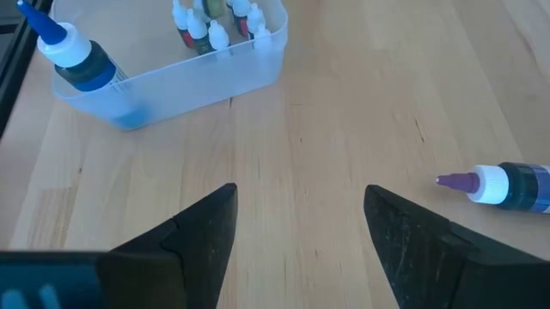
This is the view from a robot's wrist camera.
[request] From the camera's own point of view, is the small blue-capped bottle located at (87,68) toward its left or right?
[reply] Left.
[request] Which way, rightward or leftward in the camera's view, must the white cap located at (491,193) be slid to knock into the small blue-capped bottle located at (87,68)?
[reply] Leftward.
